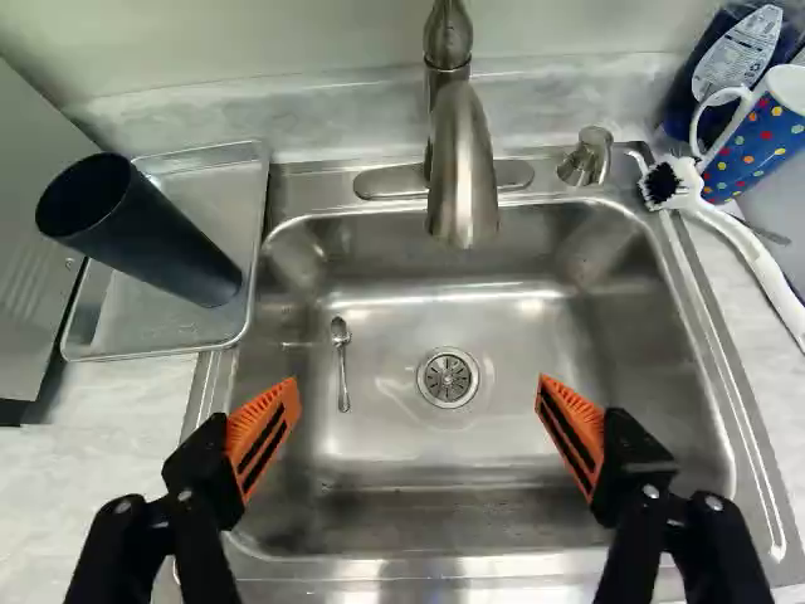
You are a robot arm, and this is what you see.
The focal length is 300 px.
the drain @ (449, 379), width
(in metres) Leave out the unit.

0.11

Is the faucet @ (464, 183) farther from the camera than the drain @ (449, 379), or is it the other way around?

drain

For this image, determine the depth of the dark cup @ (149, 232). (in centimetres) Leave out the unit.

26

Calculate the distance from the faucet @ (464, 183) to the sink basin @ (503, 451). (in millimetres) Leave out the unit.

439

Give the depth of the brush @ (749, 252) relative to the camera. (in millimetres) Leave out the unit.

376

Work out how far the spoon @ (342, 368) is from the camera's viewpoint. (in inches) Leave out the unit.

22

